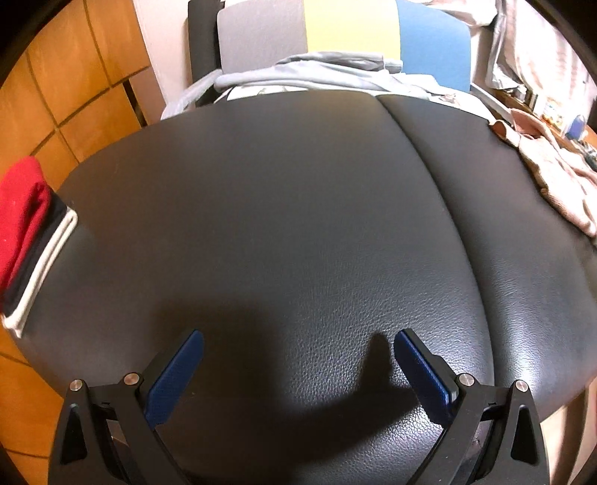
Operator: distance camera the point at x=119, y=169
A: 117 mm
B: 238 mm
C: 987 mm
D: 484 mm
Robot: B
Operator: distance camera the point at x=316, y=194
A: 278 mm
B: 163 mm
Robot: B
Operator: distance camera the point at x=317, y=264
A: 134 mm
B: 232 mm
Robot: A
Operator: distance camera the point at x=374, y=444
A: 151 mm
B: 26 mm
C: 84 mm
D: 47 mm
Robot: C
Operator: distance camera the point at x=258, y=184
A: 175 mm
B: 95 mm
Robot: A
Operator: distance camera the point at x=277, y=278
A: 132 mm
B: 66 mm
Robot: A
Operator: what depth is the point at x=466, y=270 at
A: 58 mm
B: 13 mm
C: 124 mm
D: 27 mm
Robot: C
